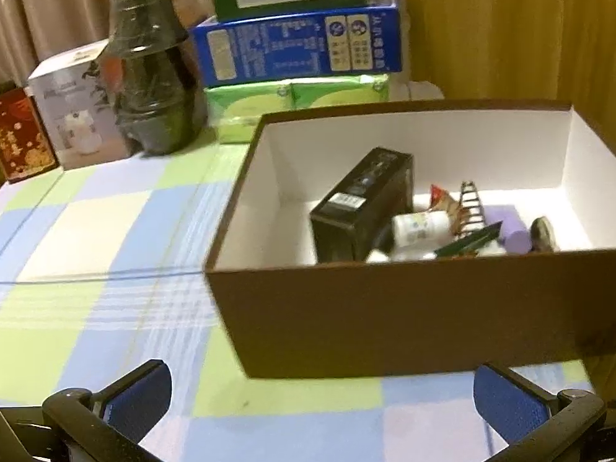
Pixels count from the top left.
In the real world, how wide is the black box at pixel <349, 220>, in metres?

Approximately 0.059 m

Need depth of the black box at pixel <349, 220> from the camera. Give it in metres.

Approximately 0.376 m

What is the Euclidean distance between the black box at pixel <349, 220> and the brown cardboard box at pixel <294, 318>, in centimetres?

Approximately 10.4 cm

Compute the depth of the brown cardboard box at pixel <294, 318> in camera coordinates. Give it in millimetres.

Approximately 312 mm

